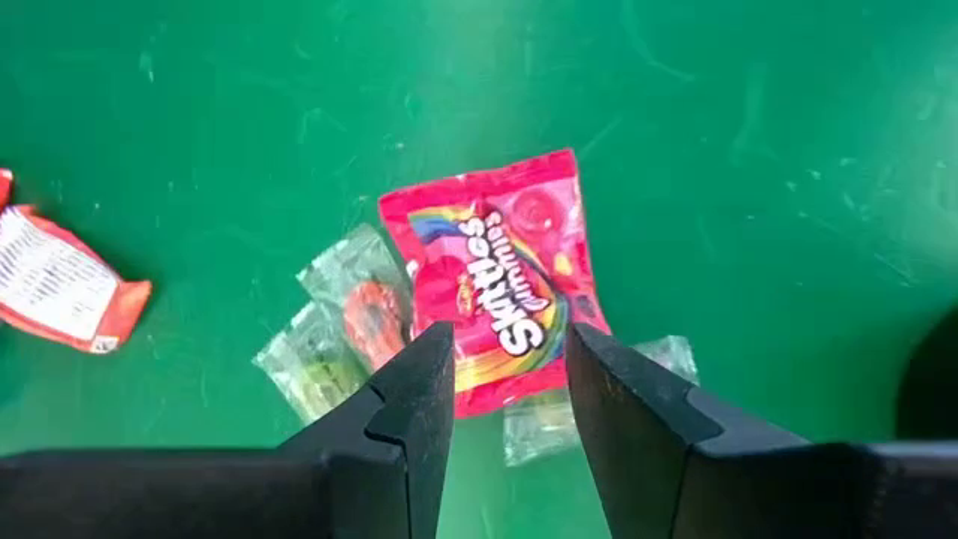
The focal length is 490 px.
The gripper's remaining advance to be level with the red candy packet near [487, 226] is 8.3 centimeters.
